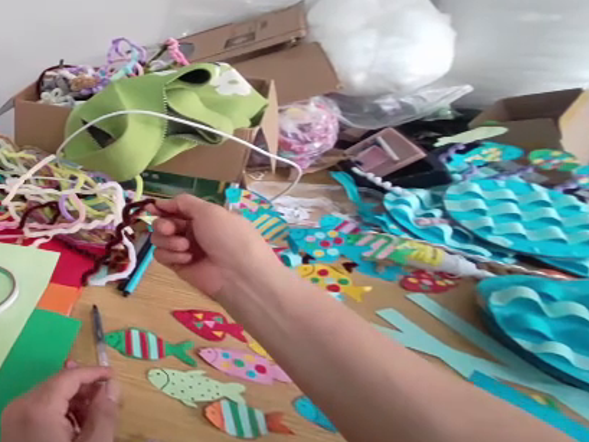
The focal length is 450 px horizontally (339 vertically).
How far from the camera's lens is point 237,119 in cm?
54.7

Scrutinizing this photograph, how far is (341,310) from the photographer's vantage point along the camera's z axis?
1.120 feet

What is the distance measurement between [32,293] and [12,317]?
39 mm

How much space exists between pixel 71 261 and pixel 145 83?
0.909 feet

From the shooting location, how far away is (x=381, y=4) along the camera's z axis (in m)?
0.913

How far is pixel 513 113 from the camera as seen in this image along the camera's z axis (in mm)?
968

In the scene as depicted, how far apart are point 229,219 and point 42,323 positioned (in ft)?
0.757

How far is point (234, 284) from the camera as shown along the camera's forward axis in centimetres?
34.0

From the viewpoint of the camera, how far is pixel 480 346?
0.601m

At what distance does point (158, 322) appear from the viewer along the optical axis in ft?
1.585

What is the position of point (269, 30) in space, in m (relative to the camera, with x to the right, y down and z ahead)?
(-0.018, -0.469, 0.910)

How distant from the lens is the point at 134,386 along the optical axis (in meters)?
0.414

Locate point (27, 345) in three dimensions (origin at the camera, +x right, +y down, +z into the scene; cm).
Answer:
(-21.6, 16.1, 38.7)

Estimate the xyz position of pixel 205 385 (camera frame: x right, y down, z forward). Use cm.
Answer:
(-7.2, 18.8, 44.2)

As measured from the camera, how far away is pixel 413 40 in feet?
2.886

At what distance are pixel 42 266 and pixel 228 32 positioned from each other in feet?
2.587
